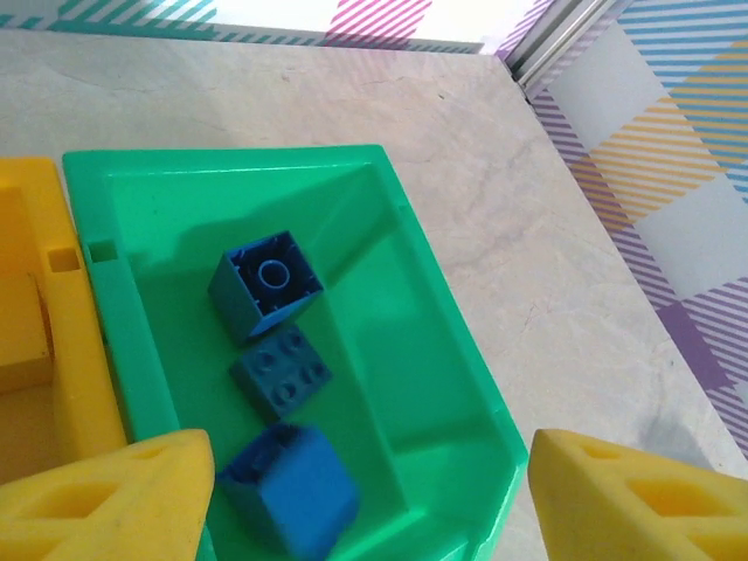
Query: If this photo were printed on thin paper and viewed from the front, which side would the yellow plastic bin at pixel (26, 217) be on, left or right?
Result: left
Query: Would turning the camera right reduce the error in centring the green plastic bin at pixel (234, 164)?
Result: no
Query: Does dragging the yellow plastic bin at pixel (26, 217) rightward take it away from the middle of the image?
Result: no
